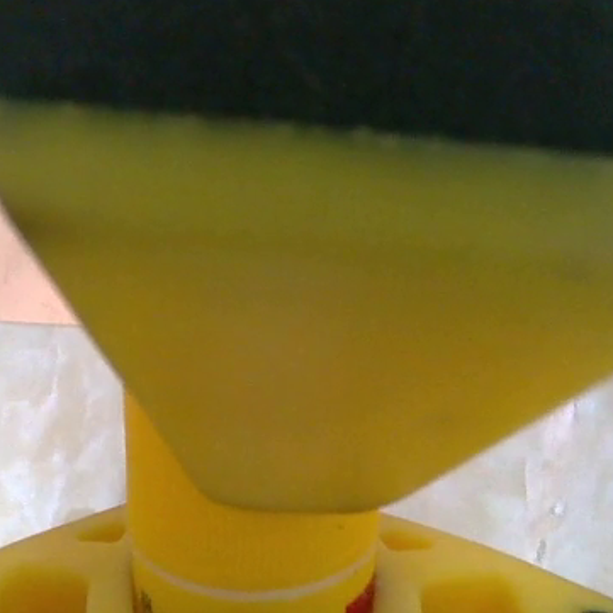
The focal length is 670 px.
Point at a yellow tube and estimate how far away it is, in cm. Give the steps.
Position in the image: (252, 600)
Opposite edges: (133, 548), (374, 548)
Apparent size = 374 - 133 = 241 px
Physical size ≈ 2.3 cm
Depth = focal length * physical size / apparent size = 670 * 2.3 / 241 = 6.4 cm
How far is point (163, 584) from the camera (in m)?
0.061
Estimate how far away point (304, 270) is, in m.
0.034
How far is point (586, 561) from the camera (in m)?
0.232
